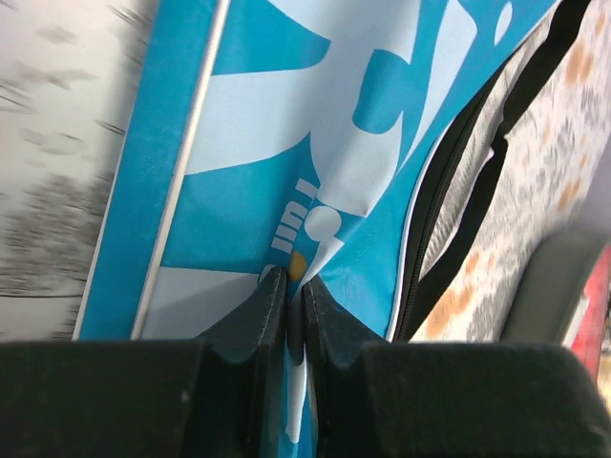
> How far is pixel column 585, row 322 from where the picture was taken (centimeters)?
43.4 cm
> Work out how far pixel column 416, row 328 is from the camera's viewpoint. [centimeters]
27.7 cm
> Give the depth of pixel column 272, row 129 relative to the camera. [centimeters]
14.1 cm
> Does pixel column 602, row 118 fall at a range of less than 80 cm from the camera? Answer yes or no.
yes
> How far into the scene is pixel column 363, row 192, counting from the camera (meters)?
0.145 m
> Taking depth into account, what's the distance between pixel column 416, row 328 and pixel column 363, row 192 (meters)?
0.169 m
